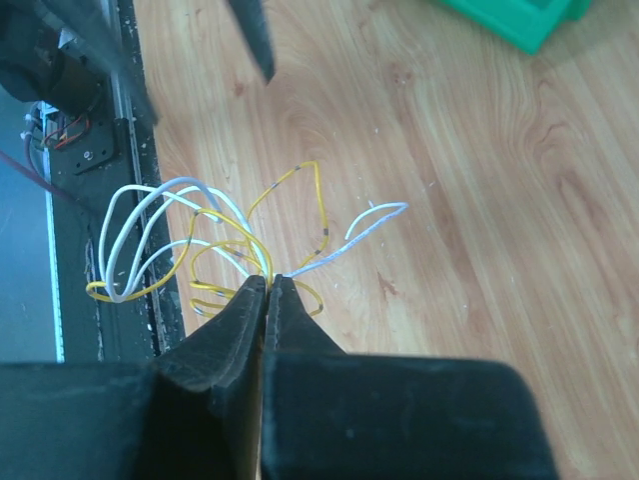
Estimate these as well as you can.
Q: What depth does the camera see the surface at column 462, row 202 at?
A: 37 centimeters
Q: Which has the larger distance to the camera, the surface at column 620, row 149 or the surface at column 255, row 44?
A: the surface at column 620, row 149
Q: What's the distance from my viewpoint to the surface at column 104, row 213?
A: 47 centimeters
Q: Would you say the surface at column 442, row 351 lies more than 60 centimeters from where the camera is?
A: nope
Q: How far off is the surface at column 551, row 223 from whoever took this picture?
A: 34 centimeters
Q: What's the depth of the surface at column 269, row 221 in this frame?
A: 42 centimeters
